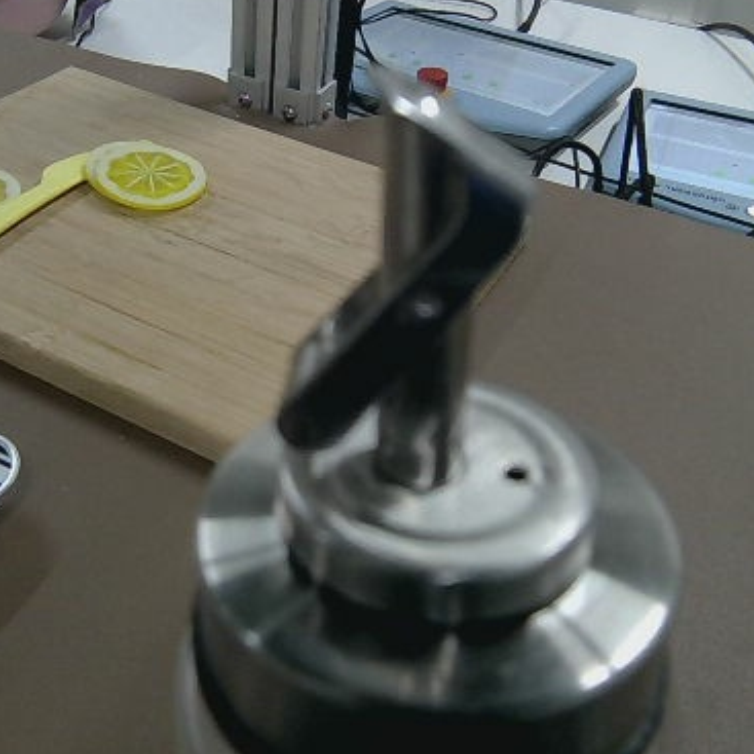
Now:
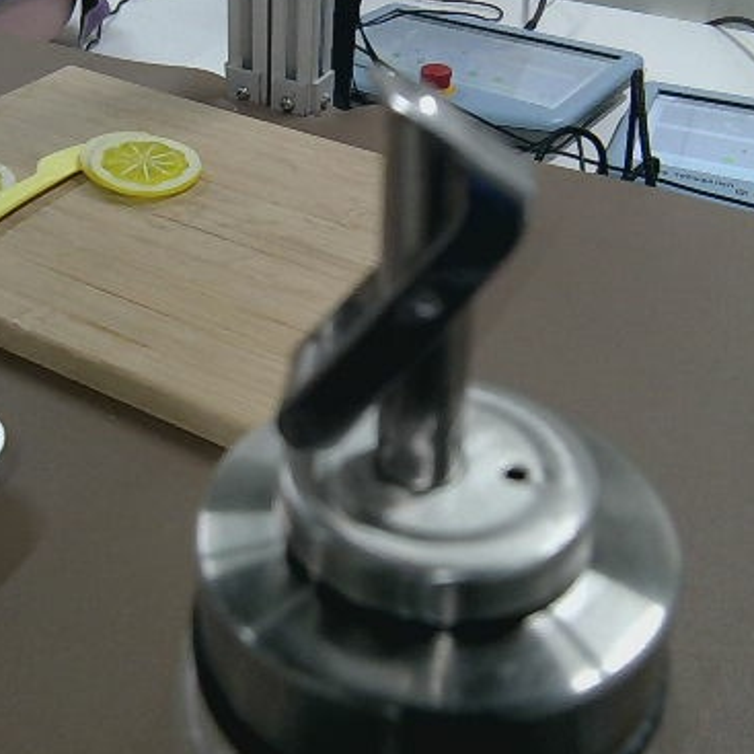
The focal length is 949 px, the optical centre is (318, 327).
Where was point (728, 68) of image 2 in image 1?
[717, 77]
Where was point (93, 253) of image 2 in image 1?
[100, 268]
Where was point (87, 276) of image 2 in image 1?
[95, 292]
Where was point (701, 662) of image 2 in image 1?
[698, 696]
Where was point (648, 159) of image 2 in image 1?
[645, 175]
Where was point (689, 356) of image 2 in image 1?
[685, 384]
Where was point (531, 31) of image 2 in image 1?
[525, 34]
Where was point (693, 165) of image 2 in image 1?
[684, 178]
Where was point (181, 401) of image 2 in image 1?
[192, 425]
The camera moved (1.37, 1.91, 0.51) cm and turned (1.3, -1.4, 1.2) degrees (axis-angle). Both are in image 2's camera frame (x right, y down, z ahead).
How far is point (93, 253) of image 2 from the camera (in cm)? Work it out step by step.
In image 1: (100, 268)
Lens distortion: small
Without the rotation = (100, 268) rotated by (-1.3, 1.4, -1.2) degrees = (124, 294)
Shift in y = 294 - 253 = 41 px
Pixels from centre = 294 - 327 = -33 px
Depth = (focal length * move down - pixels from centre * move ahead) / shift = (949 * 1.91 - (-33) * 0.51) / 41 = (1812.59 - (-16.83)) / 41 = 1829.42 / 41 = 44.6 cm
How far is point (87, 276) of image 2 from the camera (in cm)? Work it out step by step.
In image 1: (95, 292)
Lens distortion: small
Without the rotation = (95, 292) rotated by (-1.3, 1.4, -1.2) degrees = (119, 318)
Shift in y = 318 - 276 = 42 px
Pixels from centre = 318 - 327 = -9 px
Depth = (focal length * move down - pixels from centre * move ahead) / shift = (949 * 1.91 - (-9) * 0.51) / 42 = (1812.59 - (-4.59)) / 42 = 1817.18 / 42 = 43.3 cm
